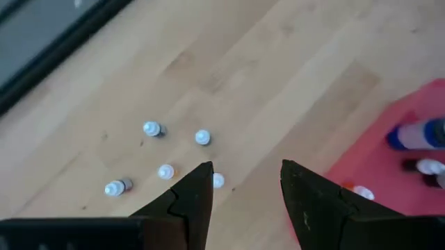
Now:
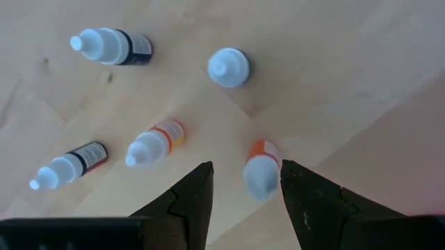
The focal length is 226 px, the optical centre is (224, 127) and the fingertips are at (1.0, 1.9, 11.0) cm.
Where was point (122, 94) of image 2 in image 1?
[147, 151]
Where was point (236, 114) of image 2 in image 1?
[204, 158]
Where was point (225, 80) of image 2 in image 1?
[202, 139]
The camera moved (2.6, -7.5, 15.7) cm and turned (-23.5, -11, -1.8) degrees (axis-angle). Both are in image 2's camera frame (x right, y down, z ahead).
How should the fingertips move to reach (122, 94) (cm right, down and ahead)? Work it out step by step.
In image 1: (147, 151)
Lens distortion: small
Corrected for the turn = (147, 151) rotated by (23.5, 11, 1.8) degrees = (192, 55)
Shift in x = 192 − 122 = 70 px
Pixels from centre = 192 − 224 = -32 px
Depth = (focal length × move right − pixels from centre × move ahead) ÷ shift = (226 × 2.6 − (-32) × 15.7) ÷ 70 = (587.6 − (-502.4)) ÷ 70 = 1090 ÷ 70 = 15.6 cm
Right of the camera = (x − centre x) × depth ÷ focal length = (122 − 224) × 15.6 ÷ 226 = -7.0 cm
Down from the camera = (y − centre y) × depth ÷ focal length = (94 − 127) × 15.6 ÷ 226 = -2.3 cm
From the fingertips = (right, down, depth) − fingertips = (-7.0, -2.3, 15.6) − (1.0, 1.9, 11.0) = (-8.0, -4.2, 4.6) cm
Would the fingertips close on that exact spot? no
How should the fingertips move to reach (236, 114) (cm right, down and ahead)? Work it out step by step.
In image 1: (204, 158)
Lens distortion: small
Corrected for the turn = (204, 158) rotated by (23.5, 11, 1.8) degrees = (249, 63)
Shift in y = 63 − 114 = -51 px
Pixels from centre = 63 − 127 = -64 px
Depth = (focal length × move down − pixels from centre × move ahead) ÷ shift = (226 × (-7.5) − (-64) × 15.7) ÷ (-51) = (-1695 − (-1004.8)) ÷ (-51) = -690.2 ÷ (-51) = 13.5 cm
Right of the camera = (x − centre x) × depth ÷ focal length = (236 − 224) × 13.5 ÷ 226 = 0.7 cm
Down from the camera = (y − centre y) × depth ÷ focal length = (114 − 127) × 13.5 ÷ 226 = -0.8 cm
From the fingertips = (right, down, depth) − fingertips = (0.7, -0.8, 13.5) − (1.0, 1.9, 11.0) = (-0.3, -2.7, 2.5) cm
Would the fingertips close on that exact spot? no
